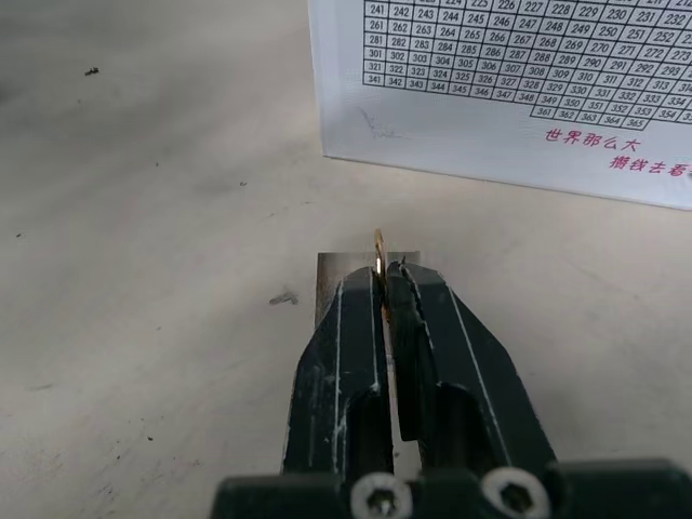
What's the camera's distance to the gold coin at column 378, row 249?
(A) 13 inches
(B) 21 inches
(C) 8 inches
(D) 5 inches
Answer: (D) 5 inches
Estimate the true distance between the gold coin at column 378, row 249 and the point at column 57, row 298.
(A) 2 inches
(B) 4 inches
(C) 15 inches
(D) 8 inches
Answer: (B) 4 inches
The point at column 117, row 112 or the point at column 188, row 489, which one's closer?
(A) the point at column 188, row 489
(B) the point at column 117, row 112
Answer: (A) the point at column 188, row 489
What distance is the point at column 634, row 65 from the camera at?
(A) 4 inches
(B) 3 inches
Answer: (A) 4 inches
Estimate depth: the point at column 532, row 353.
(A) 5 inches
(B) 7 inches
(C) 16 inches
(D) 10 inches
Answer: (A) 5 inches
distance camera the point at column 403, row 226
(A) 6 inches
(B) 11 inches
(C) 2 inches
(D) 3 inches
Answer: (A) 6 inches
